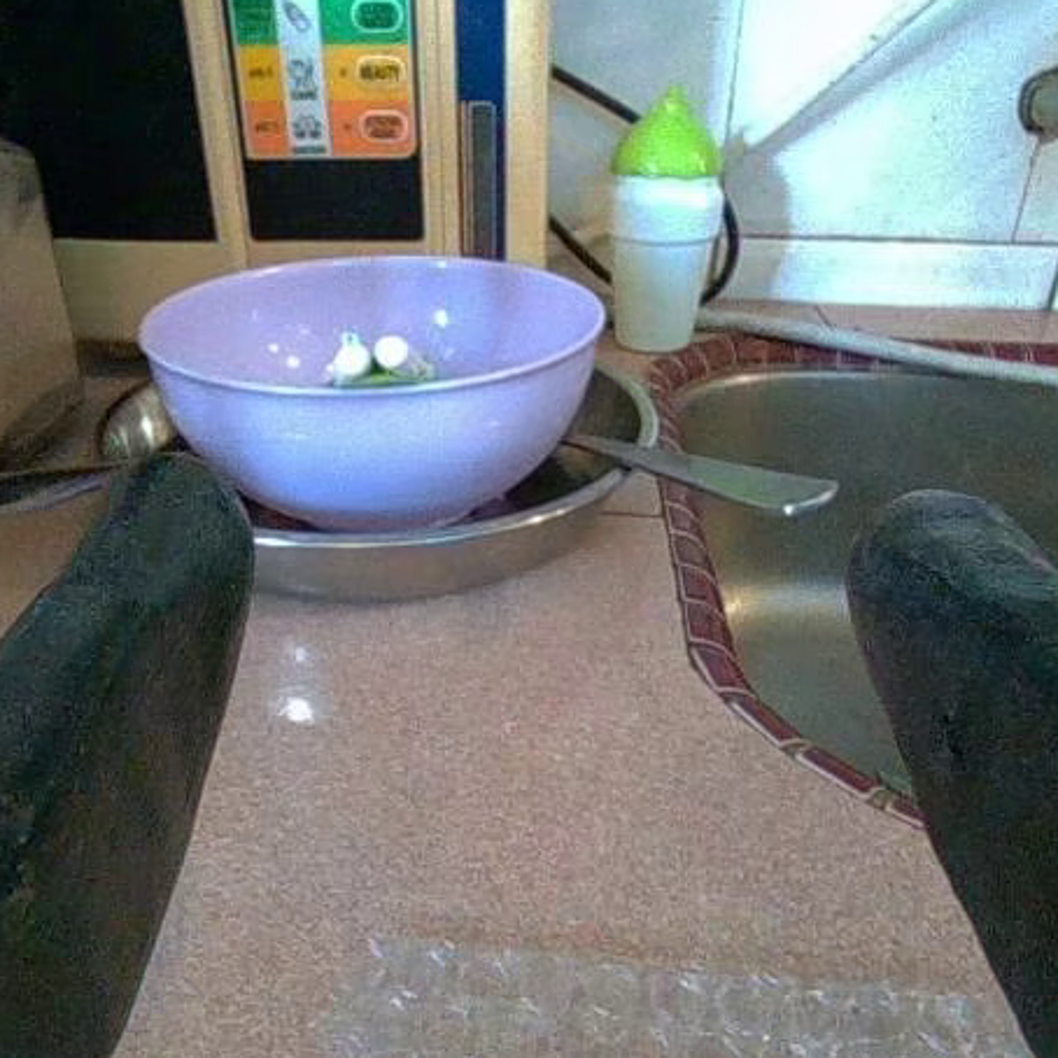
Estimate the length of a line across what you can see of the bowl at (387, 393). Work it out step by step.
Actual size ~ 12.3 cm
Endpoints: (161, 393), (583, 393)
Apparent size = 583 - 161 = 422 px
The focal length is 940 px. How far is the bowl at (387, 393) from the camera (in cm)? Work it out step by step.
Depth = focal length * actual size / apparent size = 940 * 12.3 / 422 = 27.4 cm
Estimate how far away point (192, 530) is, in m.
0.091
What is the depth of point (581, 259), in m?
0.525
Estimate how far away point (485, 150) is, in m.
0.366
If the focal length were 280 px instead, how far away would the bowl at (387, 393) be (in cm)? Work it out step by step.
Depth = focal length * actual size / apparent size = 280 * 12.3 / 422 = 8.2 cm
